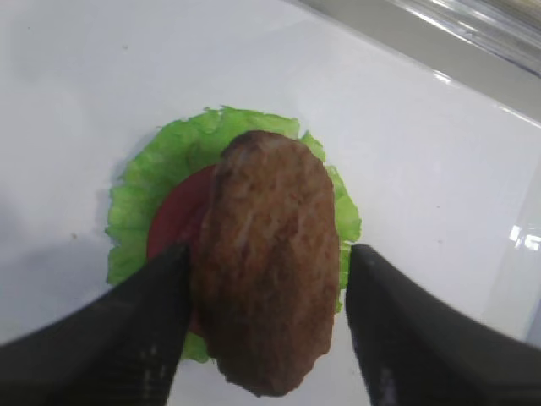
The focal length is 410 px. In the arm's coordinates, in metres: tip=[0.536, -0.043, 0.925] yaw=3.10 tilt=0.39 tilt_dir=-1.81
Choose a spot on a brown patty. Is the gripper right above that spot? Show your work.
Brown patty: at (269, 254)
Spot straight below the gripper: (271, 275)
Gap right in the picture ~ -0.001 m
Gap up in the picture ~ 0.008 m
Picture right, in the arm's axes = (cos(yaw), sin(yaw)) = (cos(3.10), sin(3.10)) = (-0.999, 0.042)
Picture up, in the arm's axes = (-sin(yaw), cos(yaw)) = (-0.042, -0.999)
Move = gap right * picture right + gap up * picture up = -0.001 * (-0.999, 0.042) + 0.008 * (-0.042, -0.999) = (0.001, -0.008) m
New position = tip + move = (0.536, -0.043) + (0.001, -0.008) = (0.537, -0.051) m
Length of the move = sqrt(0.001**2 + (-0.008)**2) = 0.008 m
Lined up (within 0.02 m)? 0.008 < 0.02, so yes
